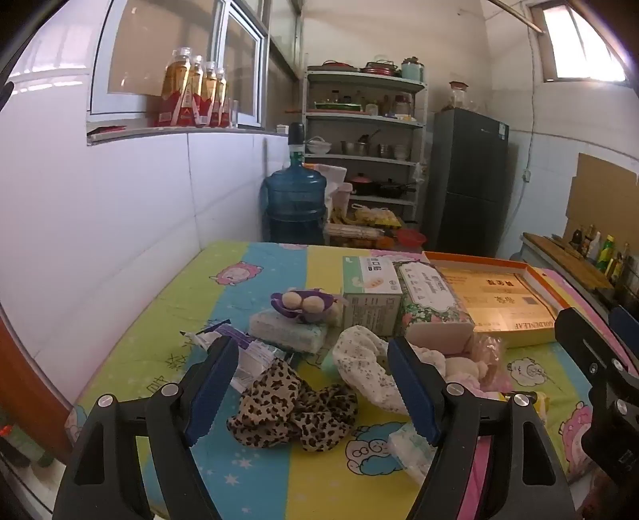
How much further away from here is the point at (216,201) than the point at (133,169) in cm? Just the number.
31.4
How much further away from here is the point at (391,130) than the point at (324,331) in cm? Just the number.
165.8
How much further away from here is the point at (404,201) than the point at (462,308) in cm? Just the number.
171.2
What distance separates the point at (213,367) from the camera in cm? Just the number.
8.2
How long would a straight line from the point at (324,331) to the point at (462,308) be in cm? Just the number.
16.3
